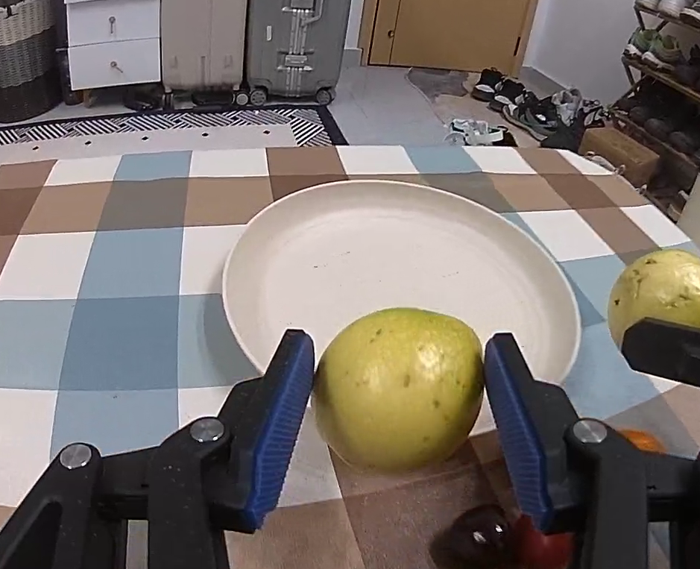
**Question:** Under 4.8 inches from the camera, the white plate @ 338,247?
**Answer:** no

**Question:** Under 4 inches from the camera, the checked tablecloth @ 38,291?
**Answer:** no

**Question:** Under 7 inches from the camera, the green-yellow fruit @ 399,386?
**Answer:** yes

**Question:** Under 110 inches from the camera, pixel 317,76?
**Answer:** yes

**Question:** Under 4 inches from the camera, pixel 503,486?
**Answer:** no

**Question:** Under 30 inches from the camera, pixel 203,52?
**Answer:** no

